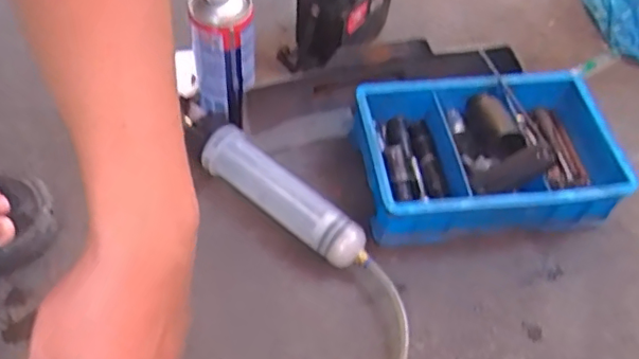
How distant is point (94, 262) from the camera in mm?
270

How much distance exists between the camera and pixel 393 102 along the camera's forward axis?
2.252ft

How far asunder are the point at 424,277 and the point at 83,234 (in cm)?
34.9

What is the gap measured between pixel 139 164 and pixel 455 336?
0.401 meters

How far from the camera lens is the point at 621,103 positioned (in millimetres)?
776

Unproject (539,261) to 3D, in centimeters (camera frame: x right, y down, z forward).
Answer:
(22.7, 8.5, 62.9)

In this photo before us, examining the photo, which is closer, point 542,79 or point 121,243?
point 121,243

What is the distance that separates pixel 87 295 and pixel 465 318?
1.332 ft

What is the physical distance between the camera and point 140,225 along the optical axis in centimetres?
26.6

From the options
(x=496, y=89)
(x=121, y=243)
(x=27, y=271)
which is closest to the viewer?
(x=121, y=243)

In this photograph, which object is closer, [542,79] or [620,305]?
[620,305]

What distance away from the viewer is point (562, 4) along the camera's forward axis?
88.3 cm

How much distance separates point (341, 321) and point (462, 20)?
487 millimetres

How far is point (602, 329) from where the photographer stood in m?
0.586

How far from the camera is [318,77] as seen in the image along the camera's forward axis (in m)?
0.688

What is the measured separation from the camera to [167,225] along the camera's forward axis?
0.274 meters

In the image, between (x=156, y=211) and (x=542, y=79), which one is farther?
(x=542, y=79)

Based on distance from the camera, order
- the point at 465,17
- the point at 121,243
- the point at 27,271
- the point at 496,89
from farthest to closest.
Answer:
the point at 465,17
the point at 496,89
the point at 27,271
the point at 121,243

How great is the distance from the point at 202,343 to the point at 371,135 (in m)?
0.272

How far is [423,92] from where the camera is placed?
0.678m

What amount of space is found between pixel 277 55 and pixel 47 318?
559 millimetres

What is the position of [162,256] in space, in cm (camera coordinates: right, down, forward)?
(-7.3, 3.6, 27.3)

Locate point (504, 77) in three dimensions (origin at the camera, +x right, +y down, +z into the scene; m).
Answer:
(0.204, -0.112, 0.683)
